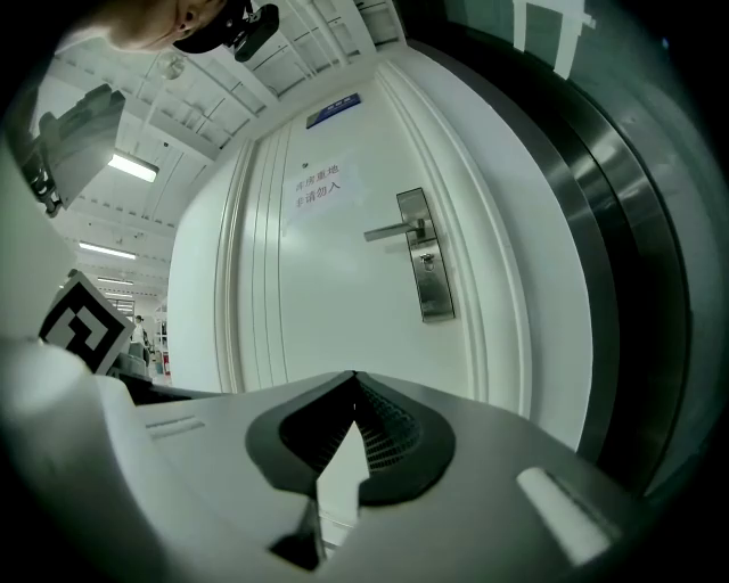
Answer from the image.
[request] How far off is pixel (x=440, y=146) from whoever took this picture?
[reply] about 0.349 meters
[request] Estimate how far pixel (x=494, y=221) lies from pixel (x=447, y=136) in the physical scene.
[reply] about 0.273 meters
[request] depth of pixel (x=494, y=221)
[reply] about 0.283 meters
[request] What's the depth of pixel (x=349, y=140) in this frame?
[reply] about 0.523 meters
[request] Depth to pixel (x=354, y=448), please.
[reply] about 0.378 meters
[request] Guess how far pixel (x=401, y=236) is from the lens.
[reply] about 0.412 meters
